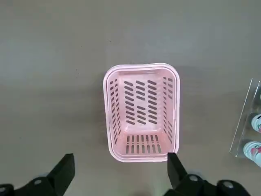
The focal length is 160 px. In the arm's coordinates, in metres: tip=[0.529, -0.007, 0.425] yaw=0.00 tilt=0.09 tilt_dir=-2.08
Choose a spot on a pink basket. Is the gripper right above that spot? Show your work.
Pink basket: at (141, 111)
Spot straight below the gripper: (134, 91)
Error right in the picture ≈ 0.027 m
Error up in the picture ≈ -0.076 m
Picture right, in the arm's axes = (cos(yaw), sin(yaw)) = (cos(0.00), sin(0.00)) = (1.000, 0.000)
Picture up, in the arm's axes = (-sin(yaw), cos(yaw)) = (0.000, 1.000)
Move = error right * picture right + error up * picture up = 0.027 * (1.000, 0.000) + (-0.076) * (0.000, 1.000) = (0.027, -0.076) m
Target = tip + move = (0.529, -0.007) + (0.027, -0.076) = (0.556, -0.083) m
Length of the move = sqrt(0.027^2 + (-0.076)^2) = 0.081 m
Lined up (within 0.02 m)? 0.081 >= 0.02, so no
